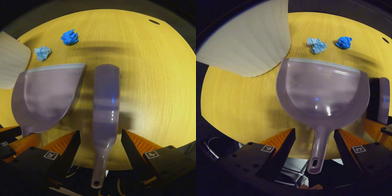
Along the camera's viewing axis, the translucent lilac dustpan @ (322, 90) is 14.4 centimetres out.
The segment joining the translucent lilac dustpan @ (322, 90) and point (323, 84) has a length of 1.1 centimetres.
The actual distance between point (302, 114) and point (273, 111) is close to 7.1 centimetres.
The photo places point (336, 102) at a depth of 13.7 centimetres.
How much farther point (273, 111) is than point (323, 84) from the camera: 3.9 centimetres.
